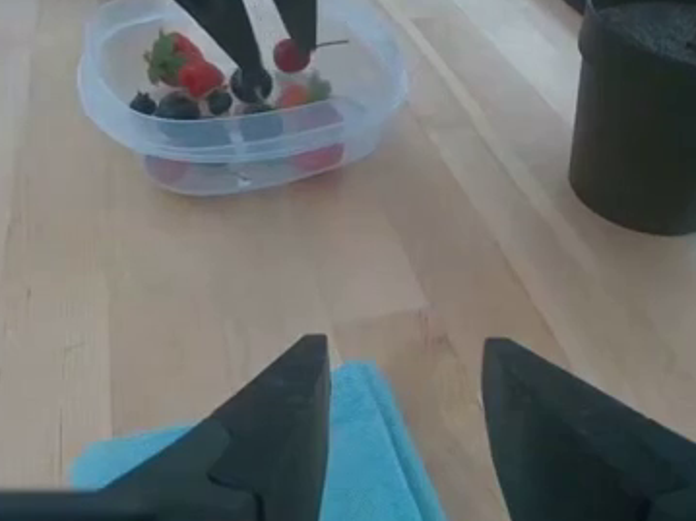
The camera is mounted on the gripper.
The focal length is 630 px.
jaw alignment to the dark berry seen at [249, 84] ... 3 in left, then 1 in up.
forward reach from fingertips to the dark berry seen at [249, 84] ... 11 in.
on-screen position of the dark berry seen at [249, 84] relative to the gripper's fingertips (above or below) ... Above.
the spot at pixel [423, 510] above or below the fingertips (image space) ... Below.
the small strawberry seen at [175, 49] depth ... 15 in.
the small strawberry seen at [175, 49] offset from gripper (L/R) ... 5 in left.
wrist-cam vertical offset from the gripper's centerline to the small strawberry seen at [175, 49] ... 2 in up.
